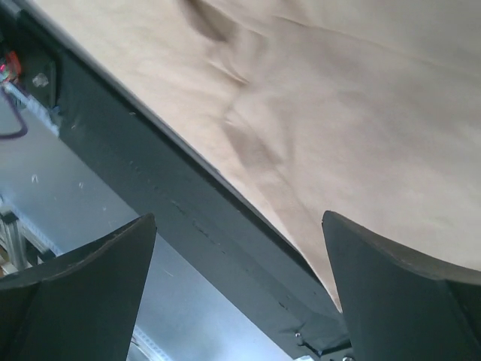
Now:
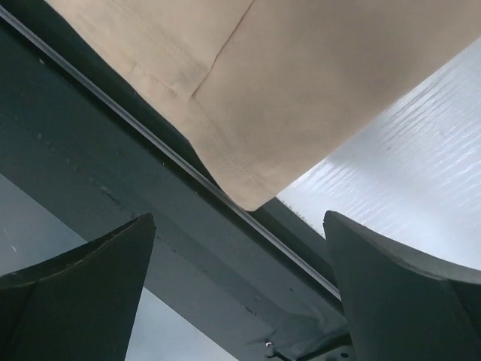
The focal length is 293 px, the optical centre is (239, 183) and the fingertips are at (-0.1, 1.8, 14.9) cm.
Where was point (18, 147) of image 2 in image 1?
[118, 169]
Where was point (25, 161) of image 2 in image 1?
[122, 178]
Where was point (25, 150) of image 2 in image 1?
[122, 171]
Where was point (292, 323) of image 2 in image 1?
[316, 321]
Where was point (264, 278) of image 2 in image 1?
[292, 281]
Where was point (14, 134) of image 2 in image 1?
[116, 160]
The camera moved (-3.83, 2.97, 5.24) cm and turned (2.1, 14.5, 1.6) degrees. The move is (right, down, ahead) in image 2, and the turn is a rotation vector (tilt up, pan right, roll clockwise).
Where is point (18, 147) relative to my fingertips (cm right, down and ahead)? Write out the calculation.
Same point in image 1: (118, 169)
Lens distortion: small
Without the rotation = (118, 169) rotated by (-2.1, -14.5, -1.6) degrees = (19, 184)
Disparity in y = 184 - 147 = 37 px
Pixels from centre = 184 - 183 = 1 px
Depth = (focal length · move down - pixels from centre · move ahead) / disparity = (293 · 2.97 - 1 · 5.24) / 37 = (870.21 - 5.24) / 37 = 864.97 / 37 = 23.4 cm
Right of the camera ≈ -17.9 cm
Down from the camera ≈ -2.8 cm
Offset = (right, down, depth) - fingertips = (-17.9, -2.8, 23.4) - (-0.1, 1.8, 14.9) = (-17.8, -4.6, 8.5) cm
Would the fingertips close on that exact spot? no
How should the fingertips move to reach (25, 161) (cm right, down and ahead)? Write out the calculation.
Same point in image 1: (122, 178)
Lens distortion: small
Without the rotation = (122, 178) rotated by (-2.1, -14.5, -1.6) degrees = (24, 194)
Disparity in y = 194 - 161 = 33 px
Pixels from centre = 194 - 183 = 11 px
Depth = (focal length · move down - pixels from centre · move ahead) / disparity = (293 · 2.97 - 11 · 5.24) / 33 = (870.21 - 57.64) / 33 = 812.57 / 33 = 24.6 cm
Right of the camera ≈ -18.2 cm
Down from the camera ≈ -1.8 cm
Offset = (right, down, depth) - fingertips = (-18.2, -1.8, 24.6) - (-0.1, 1.8, 14.9) = (-18.1, -3.6, 9.7) cm
Would the fingertips close on that exact spot? no
